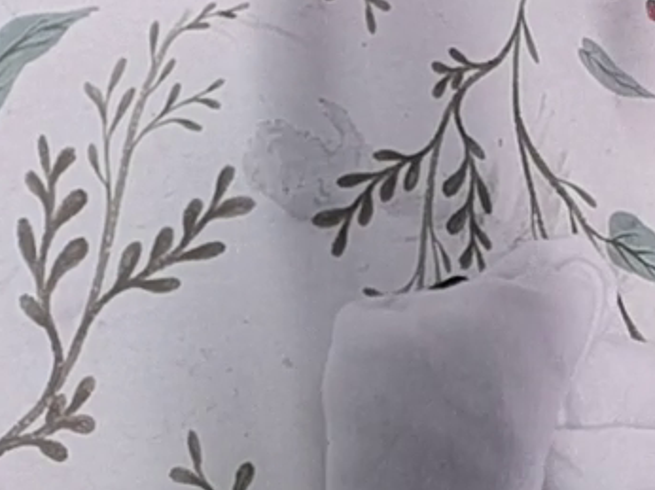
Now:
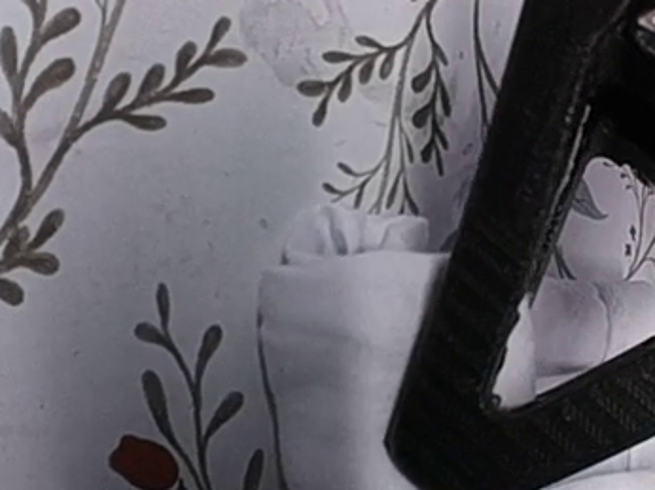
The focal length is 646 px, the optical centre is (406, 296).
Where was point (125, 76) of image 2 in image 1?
[136, 245]
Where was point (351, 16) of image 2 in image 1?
[366, 132]
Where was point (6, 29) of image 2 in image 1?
[22, 220]
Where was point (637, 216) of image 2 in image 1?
out of view
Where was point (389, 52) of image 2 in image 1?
[413, 160]
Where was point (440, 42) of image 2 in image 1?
[473, 135]
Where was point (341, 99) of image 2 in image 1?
[362, 222]
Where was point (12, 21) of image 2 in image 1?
[26, 212]
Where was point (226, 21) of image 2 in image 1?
[230, 170]
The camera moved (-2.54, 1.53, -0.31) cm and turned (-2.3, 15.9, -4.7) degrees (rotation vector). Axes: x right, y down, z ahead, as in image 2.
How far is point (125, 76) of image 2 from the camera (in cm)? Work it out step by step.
Same point in image 1: (136, 245)
Lens distortion: too large to triangulate
Depth by eye ≈ 8.2 cm
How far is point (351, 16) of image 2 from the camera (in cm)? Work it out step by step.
Same point in image 1: (366, 132)
Lens distortion: too large to triangulate
Depth by eye ≈ 11.0 cm
